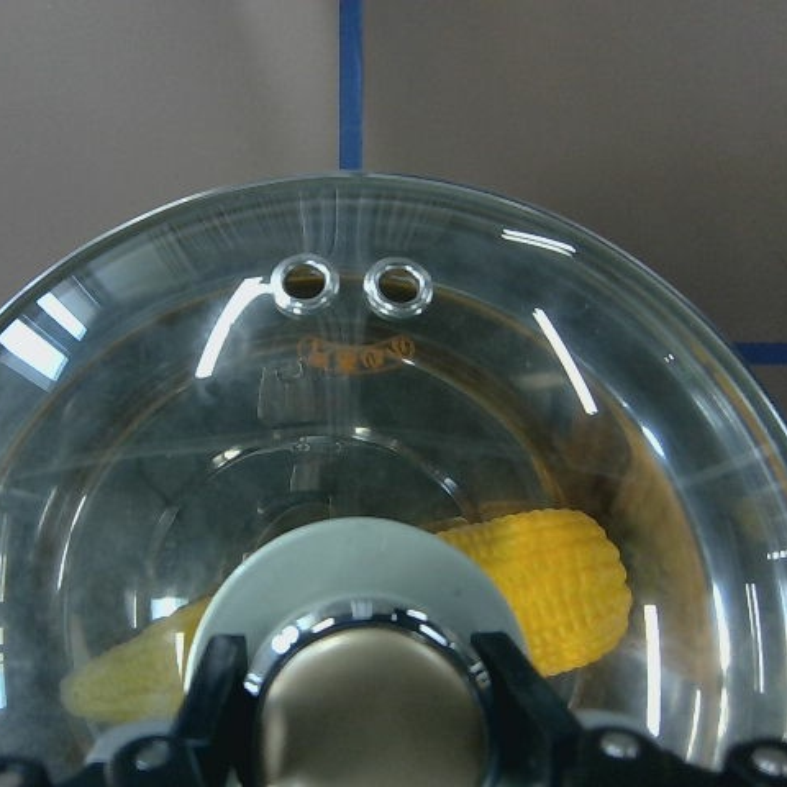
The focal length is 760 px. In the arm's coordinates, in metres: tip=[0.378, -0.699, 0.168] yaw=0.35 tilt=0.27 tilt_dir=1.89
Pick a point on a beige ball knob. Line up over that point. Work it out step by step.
Beige ball knob: pixel (363, 697)
Going straight down, the gripper lands at: (358, 673)
Error right in the picture ≈ -0.002 m
Error up in the picture ≈ 0.002 m
Picture right, in the arm's axes = (cos(yaw), sin(yaw)) = (cos(0.35), sin(0.35)) = (0.939, 0.343)
Picture up, in the arm's axes = (-sin(yaw), cos(yaw)) = (-0.343, 0.939)
Move = error right * picture right + error up * picture up = -0.002 * (0.939, 0.343) + 0.002 * (-0.343, 0.939) = (-0.003, 0.001) m
New position = tip + move = (0.378, -0.699) + (-0.003, 0.001) = (0.375, -0.698) m
Distance to move = sqrt((-0.003)^2 + 0.001^2) = 0.003 m
Lined up before moving (within 0.02 m)? 0.003 < 0.02, so yes
